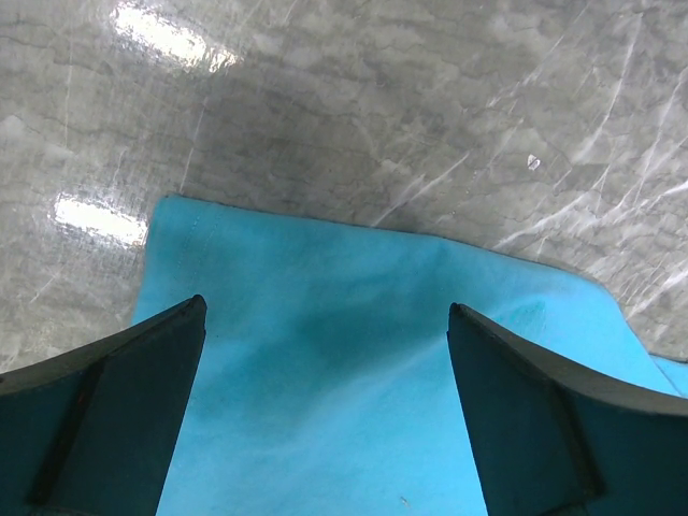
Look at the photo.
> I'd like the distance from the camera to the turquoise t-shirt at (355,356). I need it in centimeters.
Around 19.8 centimeters.
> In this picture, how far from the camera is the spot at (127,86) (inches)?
Around 5.7 inches.
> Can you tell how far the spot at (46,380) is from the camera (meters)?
Around 0.077 meters.
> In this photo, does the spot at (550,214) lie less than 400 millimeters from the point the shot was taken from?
Yes.
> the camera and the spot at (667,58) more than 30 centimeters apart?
No.
